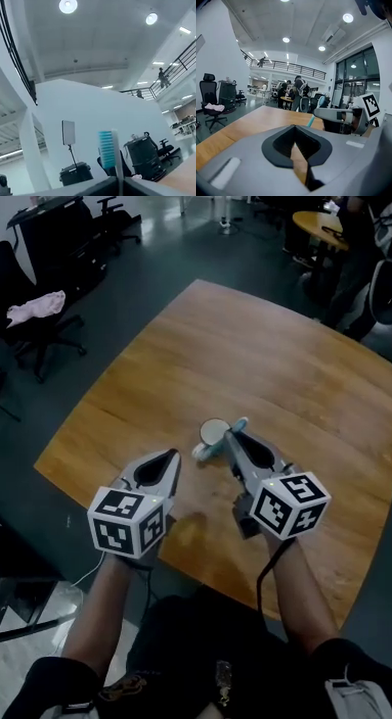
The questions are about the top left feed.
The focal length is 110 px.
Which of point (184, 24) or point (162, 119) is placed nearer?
point (162, 119)

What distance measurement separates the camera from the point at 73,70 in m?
6.847

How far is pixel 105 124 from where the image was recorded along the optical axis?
2.996 meters

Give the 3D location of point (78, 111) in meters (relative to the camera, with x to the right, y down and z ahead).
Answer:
(-0.539, 0.343, 3.075)

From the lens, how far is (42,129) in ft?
9.347

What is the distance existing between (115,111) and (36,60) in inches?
158.25

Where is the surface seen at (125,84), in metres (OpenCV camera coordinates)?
(2.217, -1.098, 8.991)

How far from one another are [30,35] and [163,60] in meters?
7.808

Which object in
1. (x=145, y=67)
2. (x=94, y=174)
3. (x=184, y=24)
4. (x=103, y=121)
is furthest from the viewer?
(x=145, y=67)

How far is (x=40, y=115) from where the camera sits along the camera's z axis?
2.842 meters

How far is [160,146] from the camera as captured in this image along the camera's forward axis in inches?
115.07

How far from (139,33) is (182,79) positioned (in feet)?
11.063

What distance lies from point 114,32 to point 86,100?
4101 millimetres

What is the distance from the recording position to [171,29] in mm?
4519

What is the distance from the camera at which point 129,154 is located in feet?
7.640

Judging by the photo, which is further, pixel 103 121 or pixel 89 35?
pixel 89 35

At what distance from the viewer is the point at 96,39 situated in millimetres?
5585

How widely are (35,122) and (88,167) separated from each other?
5.284 ft

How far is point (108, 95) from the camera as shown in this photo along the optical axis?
139.89 inches

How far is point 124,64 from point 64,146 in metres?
6.691

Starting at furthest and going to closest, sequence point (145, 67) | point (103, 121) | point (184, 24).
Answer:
point (145, 67) > point (184, 24) > point (103, 121)

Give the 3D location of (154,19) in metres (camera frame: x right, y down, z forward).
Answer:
(2.031, -3.248, 3.826)

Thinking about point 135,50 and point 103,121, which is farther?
point 135,50
